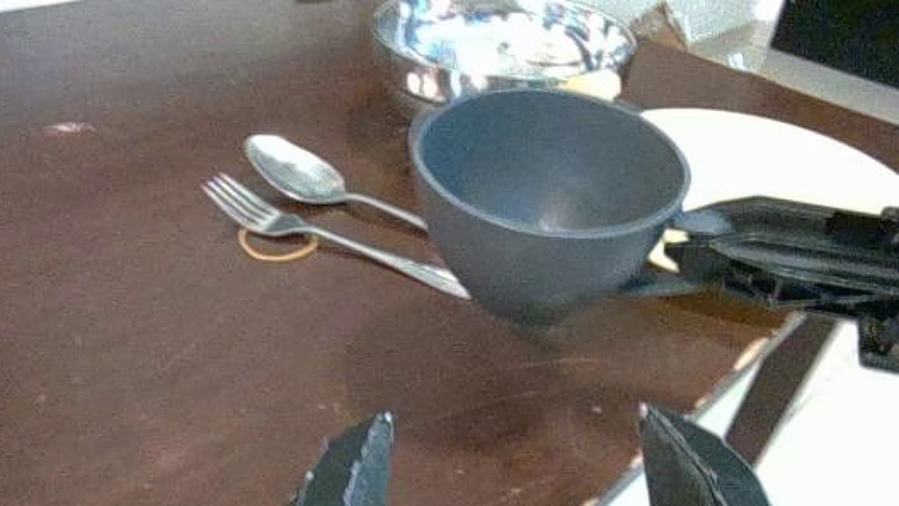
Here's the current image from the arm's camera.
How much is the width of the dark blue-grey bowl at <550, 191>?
approx. 10 cm

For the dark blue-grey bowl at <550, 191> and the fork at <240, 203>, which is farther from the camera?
the fork

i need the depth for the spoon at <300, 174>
approx. 42 cm

